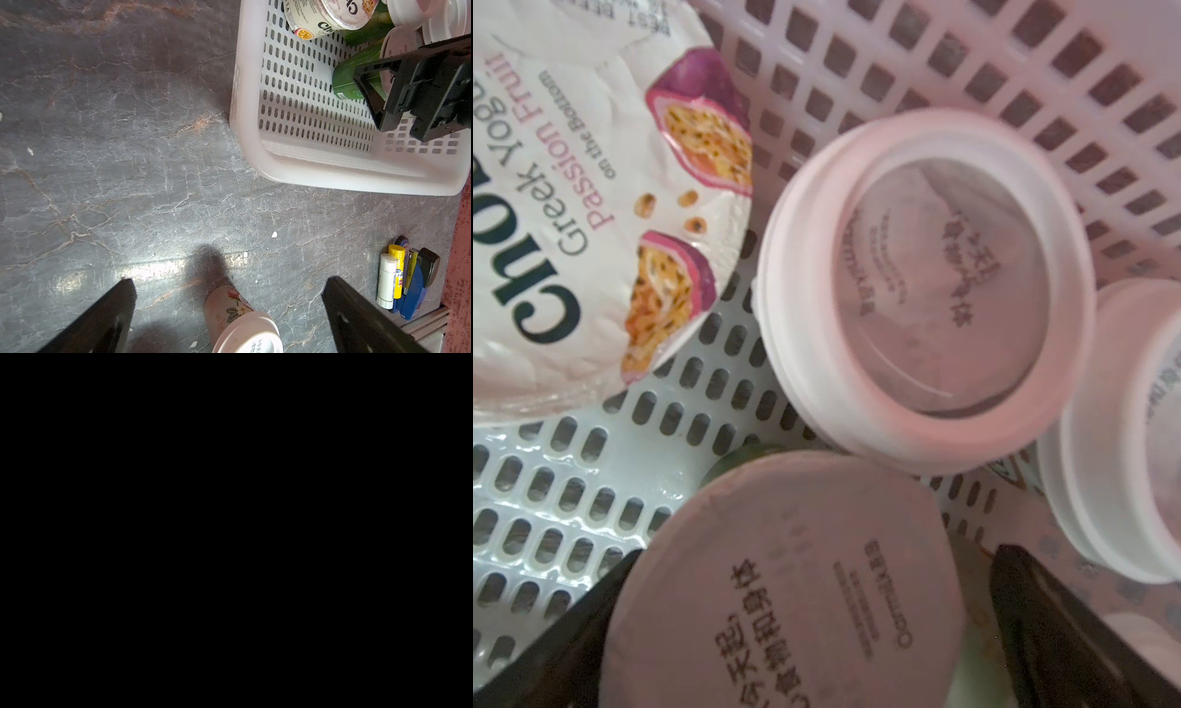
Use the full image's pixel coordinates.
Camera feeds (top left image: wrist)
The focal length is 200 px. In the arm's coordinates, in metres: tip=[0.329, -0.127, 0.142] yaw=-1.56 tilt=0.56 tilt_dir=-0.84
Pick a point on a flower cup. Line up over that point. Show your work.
Flower cup: at (235, 314)
Where the gripper would land: (177, 212)
Gap right in the picture ≈ 0.044 m
Gap up in the picture ≈ -0.091 m
Picture right, in the arm's axes = (cos(yaw), sin(yaw)) = (cos(-1.56), sin(-1.56)) = (0.011, -1.000)
Picture up, in the arm's axes = (-sin(yaw), cos(yaw)) = (1.000, 0.011)
Move = gap right * picture right + gap up * picture up = 0.044 * (0.011, -1.000) + (-0.091) * (1.000, 0.011) = (-0.091, -0.045) m
Goal = tip + move = (0.329, -0.127) + (-0.091, -0.045) = (0.238, -0.172) m
Distance to move = sqrt((-0.091)^2 + (-0.045)^2) = 0.102 m
Lined up already (within 0.02 m)? 0.102 >= 0.02, so no
